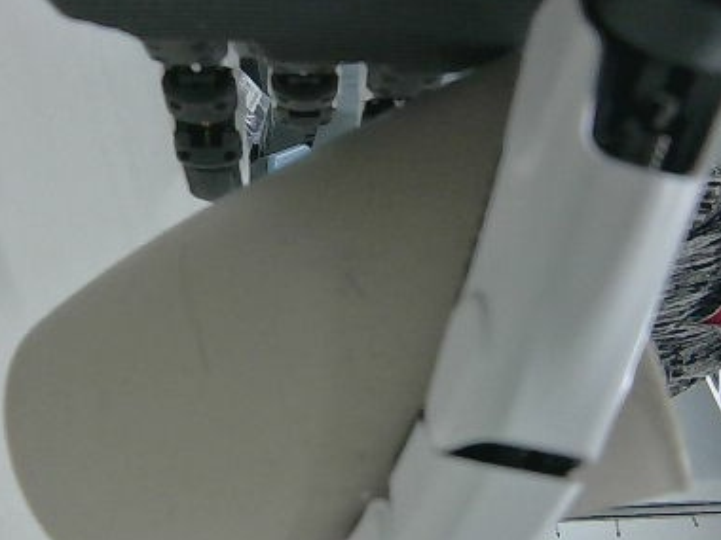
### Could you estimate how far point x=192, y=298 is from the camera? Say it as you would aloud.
Five inches

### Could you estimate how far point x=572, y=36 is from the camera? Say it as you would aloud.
Three inches

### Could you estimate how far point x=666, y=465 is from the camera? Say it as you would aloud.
Five inches

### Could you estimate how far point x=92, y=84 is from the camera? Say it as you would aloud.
Sixteen inches

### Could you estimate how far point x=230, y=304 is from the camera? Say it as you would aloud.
Five inches

